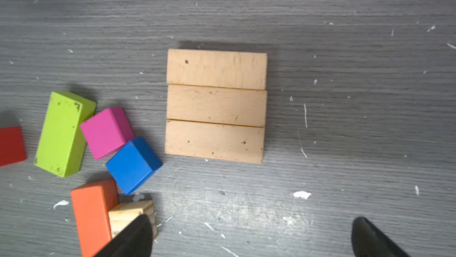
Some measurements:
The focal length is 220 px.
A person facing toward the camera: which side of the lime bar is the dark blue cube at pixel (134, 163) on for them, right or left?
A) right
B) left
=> B) left
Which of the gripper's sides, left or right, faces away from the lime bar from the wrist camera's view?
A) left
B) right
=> B) right
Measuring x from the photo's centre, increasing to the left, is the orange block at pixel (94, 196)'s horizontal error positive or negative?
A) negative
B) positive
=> B) positive
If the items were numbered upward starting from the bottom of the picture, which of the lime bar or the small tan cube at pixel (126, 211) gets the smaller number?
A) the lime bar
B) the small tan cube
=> B) the small tan cube
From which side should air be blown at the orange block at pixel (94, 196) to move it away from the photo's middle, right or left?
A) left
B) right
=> B) right
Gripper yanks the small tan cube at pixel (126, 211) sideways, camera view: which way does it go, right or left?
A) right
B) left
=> A) right
